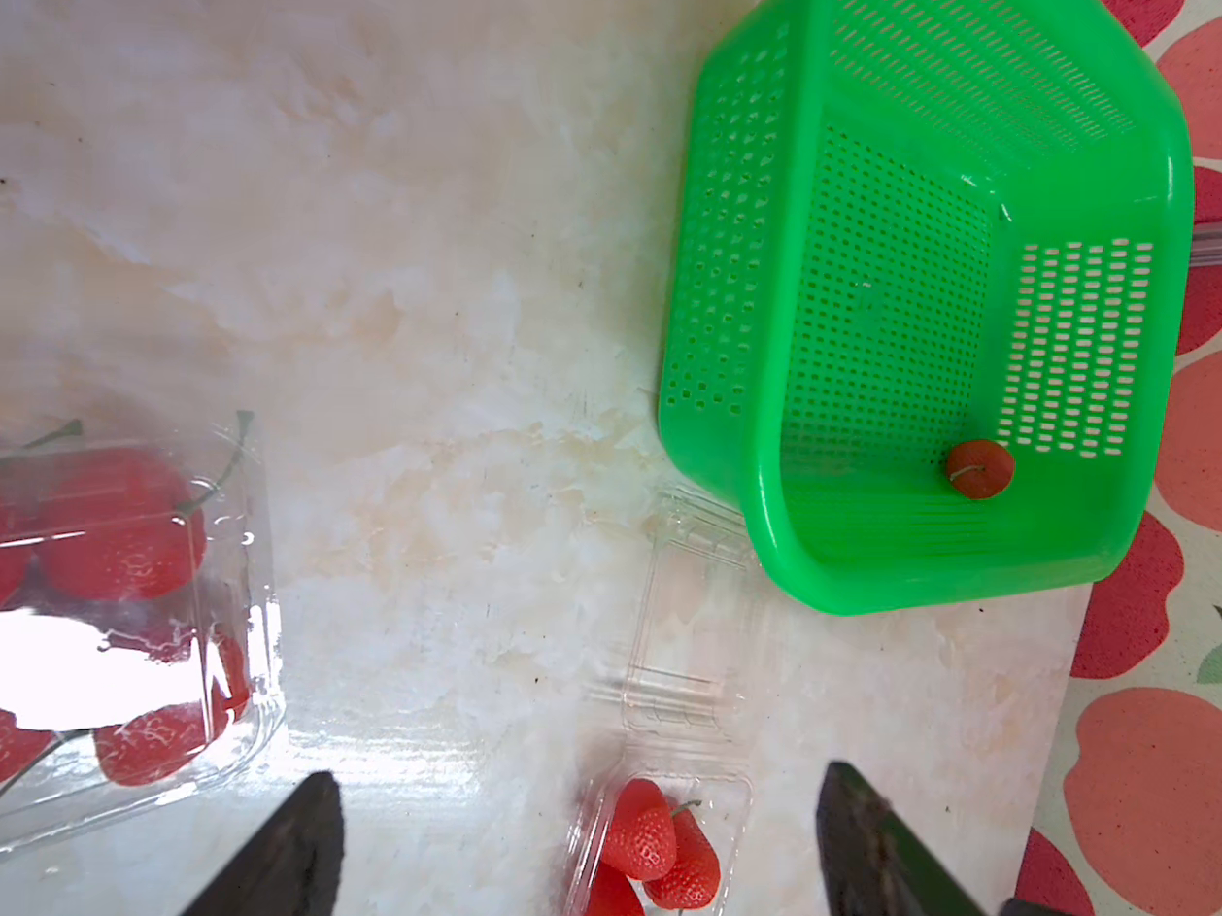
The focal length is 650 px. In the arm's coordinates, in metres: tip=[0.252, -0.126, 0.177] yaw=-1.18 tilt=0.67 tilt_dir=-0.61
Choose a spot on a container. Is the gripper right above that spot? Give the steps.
Container: at (10, 612)
Going straight down, the gripper lands at: (310, 531)
Offset right in the image ≈ -0.079 m
Offset up in the image ≈ -0.001 m
Image right, in the arm's axes = (cos(yaw), sin(yaw)) = (cos(-1.18), sin(-1.18)) = (0.381, -0.925)
Image up, in the arm's axes = (-sin(yaw), cos(yaw)) = (0.925, 0.381)
Move = offset right × image right + offset up × image up = -0.079 × (0.381, -0.925) + (-0.001) × (0.925, 0.381) = (-0.031, 0.073) m
New position = tip + move = (0.252, -0.126) + (-0.031, 0.073) = (0.221, -0.053) m
Length of the move = √((-0.031)² + 0.073²) = 0.079 m
Lined up (within 0.02 m)? 0.079 ≥ 0.02, so no
